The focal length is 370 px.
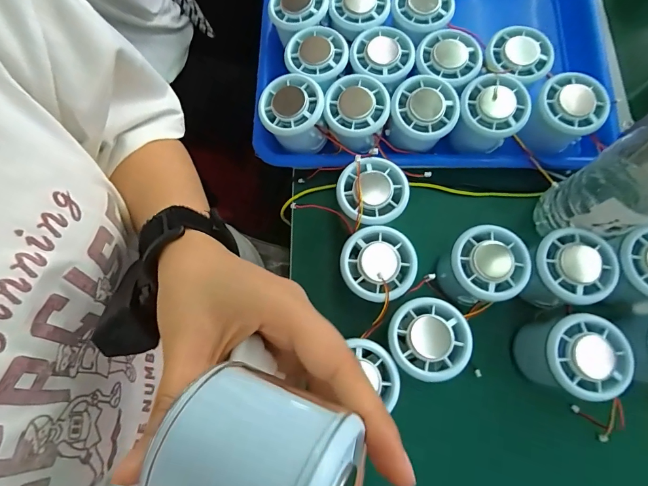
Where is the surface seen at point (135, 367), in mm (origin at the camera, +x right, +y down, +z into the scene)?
(-155, 103, 301)

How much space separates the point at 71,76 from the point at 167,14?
0.395 meters

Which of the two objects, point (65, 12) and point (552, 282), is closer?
point (65, 12)

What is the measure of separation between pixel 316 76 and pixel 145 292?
0.227 metres

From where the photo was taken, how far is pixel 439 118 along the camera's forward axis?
0.997ft

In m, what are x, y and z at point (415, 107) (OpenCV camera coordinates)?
(0.076, -0.113, 0.304)

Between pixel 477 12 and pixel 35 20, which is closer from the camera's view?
pixel 35 20

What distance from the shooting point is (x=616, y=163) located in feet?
0.914

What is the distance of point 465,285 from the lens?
0.273 metres

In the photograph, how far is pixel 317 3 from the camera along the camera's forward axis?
34.2 centimetres

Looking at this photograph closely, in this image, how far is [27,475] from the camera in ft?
0.651

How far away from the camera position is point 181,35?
564 mm

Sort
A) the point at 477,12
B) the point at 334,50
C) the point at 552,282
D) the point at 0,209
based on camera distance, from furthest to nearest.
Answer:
1. the point at 477,12
2. the point at 334,50
3. the point at 552,282
4. the point at 0,209

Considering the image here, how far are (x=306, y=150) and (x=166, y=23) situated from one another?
14.20 inches

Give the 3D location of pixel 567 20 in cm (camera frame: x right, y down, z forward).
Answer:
(27.7, -25.2, 41.6)

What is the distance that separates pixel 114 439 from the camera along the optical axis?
263 mm

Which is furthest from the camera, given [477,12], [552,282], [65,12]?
[477,12]

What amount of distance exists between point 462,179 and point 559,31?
24.6cm

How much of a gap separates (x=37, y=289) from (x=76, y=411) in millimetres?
92

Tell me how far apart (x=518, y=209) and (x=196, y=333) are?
0.314 meters

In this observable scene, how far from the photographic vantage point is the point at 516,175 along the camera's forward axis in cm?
34.9

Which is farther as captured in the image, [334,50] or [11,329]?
[334,50]

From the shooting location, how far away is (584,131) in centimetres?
30.1
